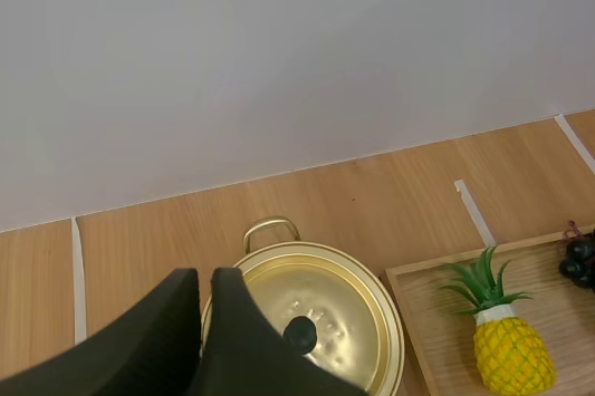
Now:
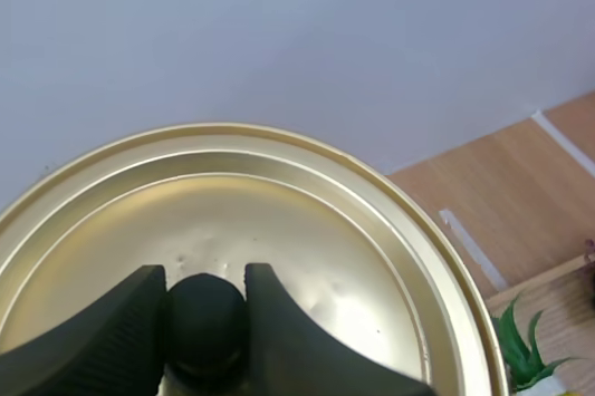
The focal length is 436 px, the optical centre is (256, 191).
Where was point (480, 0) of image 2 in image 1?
[508, 13]
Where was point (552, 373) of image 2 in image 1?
[509, 302]
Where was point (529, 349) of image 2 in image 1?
[495, 283]
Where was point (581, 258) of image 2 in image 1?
[560, 233]
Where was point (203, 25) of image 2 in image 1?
[299, 8]
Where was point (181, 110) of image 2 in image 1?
[270, 65]
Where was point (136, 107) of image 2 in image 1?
[242, 58]
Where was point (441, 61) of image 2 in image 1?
[472, 57]
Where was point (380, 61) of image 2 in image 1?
[422, 50]
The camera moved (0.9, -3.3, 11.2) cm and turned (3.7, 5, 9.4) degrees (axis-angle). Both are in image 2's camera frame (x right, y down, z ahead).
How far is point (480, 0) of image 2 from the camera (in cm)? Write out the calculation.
Match in image 1: (508, 13)
Lens distortion: small
Without the rotation = (508, 13) rotated by (-3.7, -5, -9.4) degrees = (427, 19)
Disparity in x = 427 − 480 = -53 px
Pixels from centre = 427 − 256 = 171 px
Depth = (focal length × move right − pixels from centre × move ahead) / disparity = (436 × 0.9 − 171 × 11.2) / (-53) = (392.4 − 1915.2) / (-53) = -1522.8 / (-53) = 28.7 cm
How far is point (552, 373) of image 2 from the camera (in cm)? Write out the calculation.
Match in image 1: (509, 302)
Lens distortion: small
Without the rotation = (509, 302) rotated by (-3.7, -5, -9.4) degrees = (480, 288)
Disparity in y = 288 − 373 = -85 px
Pixels from centre = 288 − 191 = 97 px
Depth = (focal length × move down − pixels from centre × move ahead) / disparity = (436 × (-3.3) − 97 × 11.2) / (-85) = (-1438.8 − 1086.4) / (-85) = -2525.2 / (-85) = 29.7 cm
